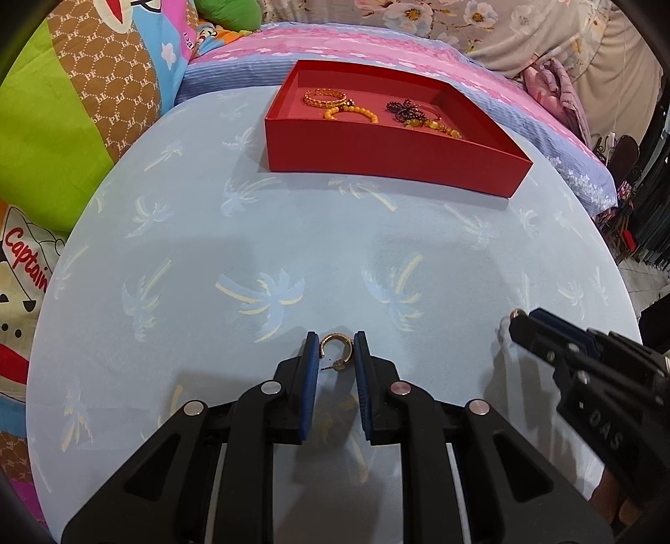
[INFO] earring pixel: 336,350
[INFO] sensor-to-surface at 439,478 distance: 4.1 cm
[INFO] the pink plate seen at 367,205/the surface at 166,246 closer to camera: no pink plate in view
[INFO] distance from camera to the red tray seen at 390,161: 18.8 cm
[INFO] camera range to the surface at 278,141: 17.0 cm
[INFO] beads (x, y): 353,109
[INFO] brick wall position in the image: no brick wall in this image
